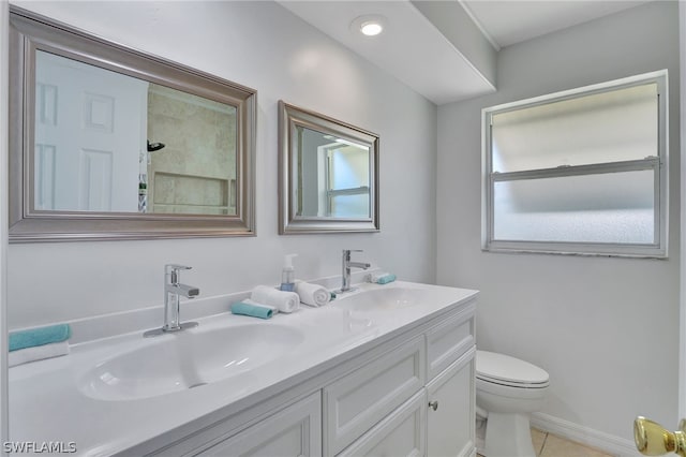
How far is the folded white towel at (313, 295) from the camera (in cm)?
120.1
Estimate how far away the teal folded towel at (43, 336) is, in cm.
72.1
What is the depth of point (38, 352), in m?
0.709
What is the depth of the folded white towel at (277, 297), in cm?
110.2
